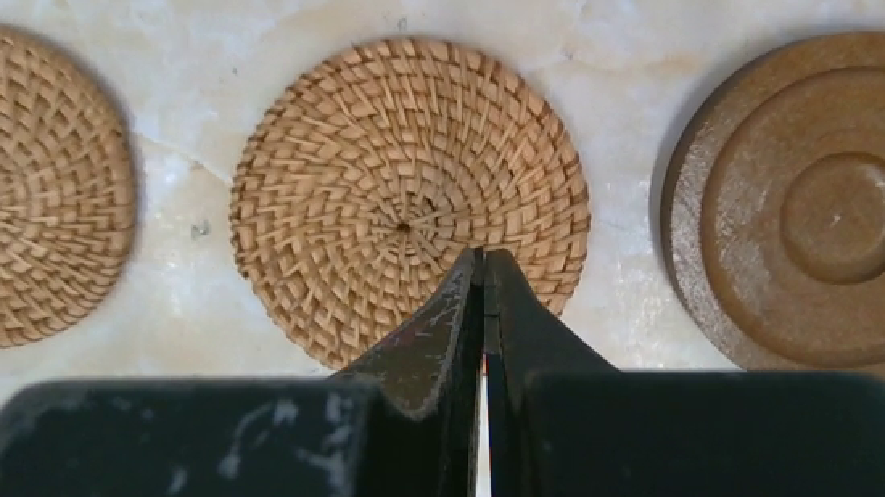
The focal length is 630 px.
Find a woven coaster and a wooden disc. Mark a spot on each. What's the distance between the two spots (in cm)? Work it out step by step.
Woven coaster: at (409, 200), depth ≈ 18.9 cm
Wooden disc: at (840, 205), depth ≈ 18.7 cm
Difference across the image ≈ 12.9 cm
Depth difference = 18.9 - 18.7 = 0.2 cm
Total distance = √(difference across the image² + depth difference²) = √(12.9² + 0.2²) = 12.9 cm
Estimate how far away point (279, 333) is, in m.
0.199
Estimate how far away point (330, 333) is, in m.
0.195
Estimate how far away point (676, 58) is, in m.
0.186
